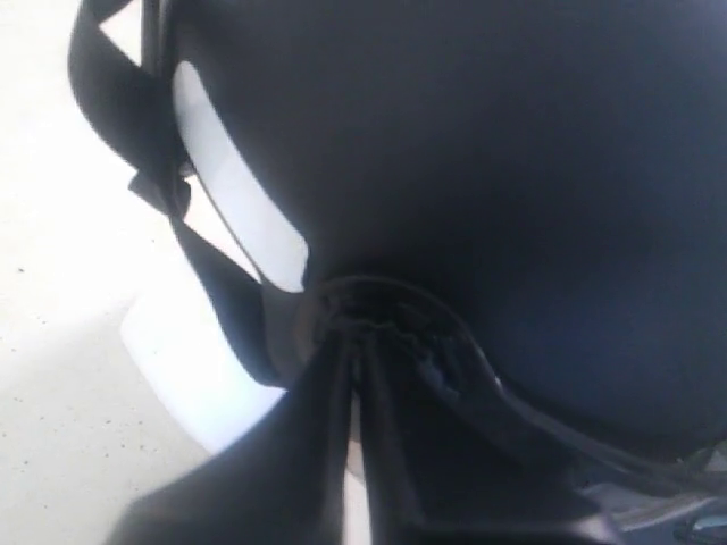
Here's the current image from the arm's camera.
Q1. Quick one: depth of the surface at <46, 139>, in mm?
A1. 424

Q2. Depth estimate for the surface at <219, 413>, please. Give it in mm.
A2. 354

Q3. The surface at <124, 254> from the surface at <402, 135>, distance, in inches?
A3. 14.0

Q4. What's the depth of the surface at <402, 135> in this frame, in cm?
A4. 11.2

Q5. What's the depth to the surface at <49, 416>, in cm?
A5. 35.2

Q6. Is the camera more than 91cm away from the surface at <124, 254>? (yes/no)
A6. no

